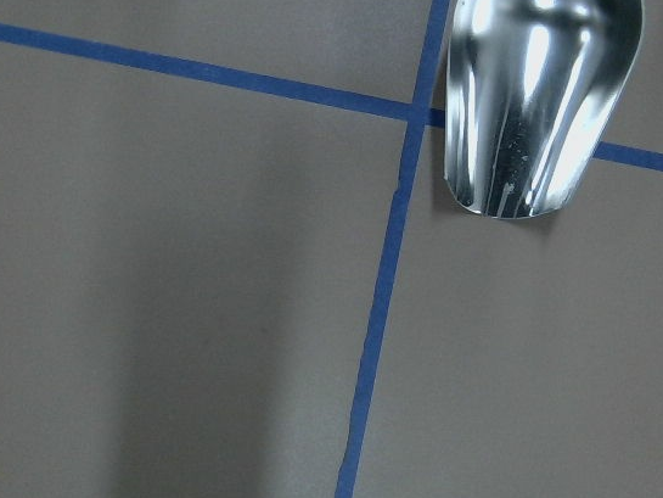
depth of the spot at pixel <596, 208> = 0.32 m.
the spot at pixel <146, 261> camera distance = 0.33 m.
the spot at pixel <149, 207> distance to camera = 0.32 m.
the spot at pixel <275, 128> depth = 0.32 m.
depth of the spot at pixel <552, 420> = 0.32 m.
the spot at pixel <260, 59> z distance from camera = 0.32 m.
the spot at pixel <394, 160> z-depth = 0.32 m.
